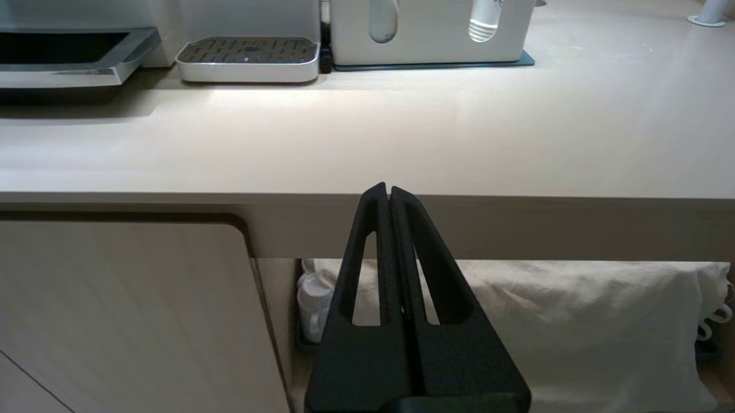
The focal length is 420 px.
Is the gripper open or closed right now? The gripper is closed.
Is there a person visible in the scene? No, there is no person in view.
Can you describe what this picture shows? A black two-fingered gripper points toward a pale countertop with appliances along the back, above a cabinet panel and an open shelf area draped with a white cloth.
Work out how far point (x=279, y=349) is from the camera's viewpoint. A rough figure will do. 609 mm
